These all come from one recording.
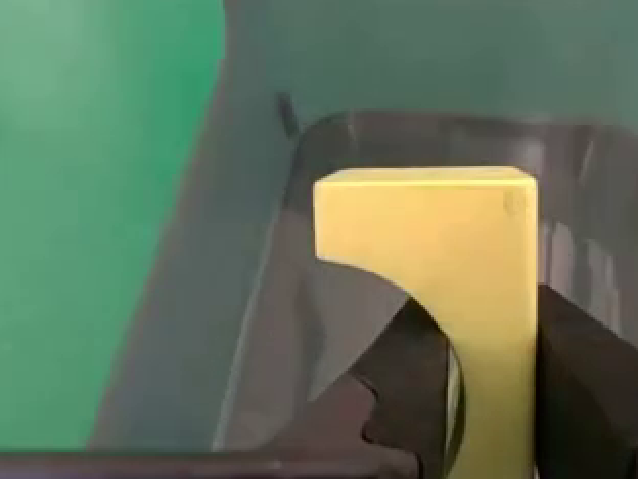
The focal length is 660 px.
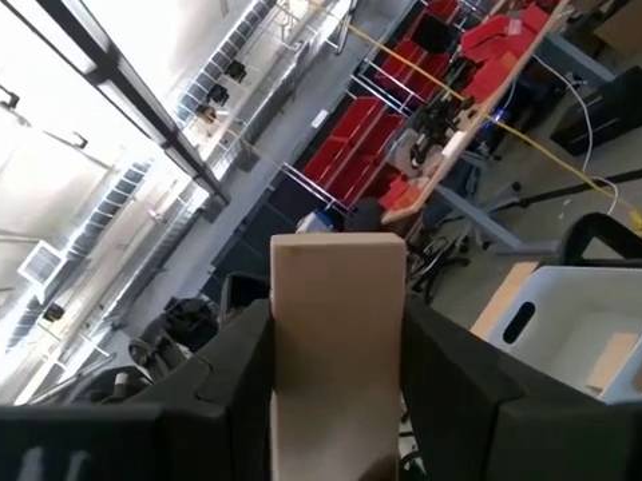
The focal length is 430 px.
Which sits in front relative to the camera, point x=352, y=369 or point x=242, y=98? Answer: point x=352, y=369
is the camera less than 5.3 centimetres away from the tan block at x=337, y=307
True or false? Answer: false
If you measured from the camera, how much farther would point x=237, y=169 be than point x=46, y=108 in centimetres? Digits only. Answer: 165.3
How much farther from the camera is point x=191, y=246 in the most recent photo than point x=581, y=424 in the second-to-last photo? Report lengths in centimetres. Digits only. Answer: 438.6
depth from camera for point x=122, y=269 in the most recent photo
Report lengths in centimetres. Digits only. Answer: 425.6
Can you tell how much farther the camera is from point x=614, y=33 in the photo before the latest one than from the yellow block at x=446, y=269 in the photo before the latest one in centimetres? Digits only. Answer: 9.3
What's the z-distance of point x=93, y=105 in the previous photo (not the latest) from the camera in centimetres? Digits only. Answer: 24.0
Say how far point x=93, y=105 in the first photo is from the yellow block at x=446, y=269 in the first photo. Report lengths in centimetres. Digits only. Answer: 18.8
